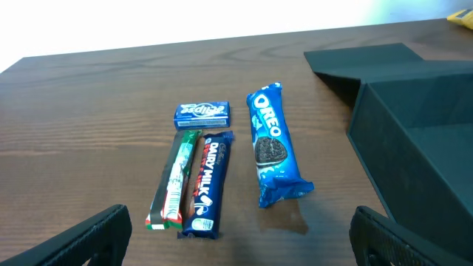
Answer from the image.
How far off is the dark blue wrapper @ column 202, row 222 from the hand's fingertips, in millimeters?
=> Roughly 143 mm.
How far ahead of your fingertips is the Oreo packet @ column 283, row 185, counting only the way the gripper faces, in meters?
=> About 0.11 m, forward only.
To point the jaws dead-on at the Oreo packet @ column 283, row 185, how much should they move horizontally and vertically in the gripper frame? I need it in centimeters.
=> Go 4 cm right and 7 cm down.
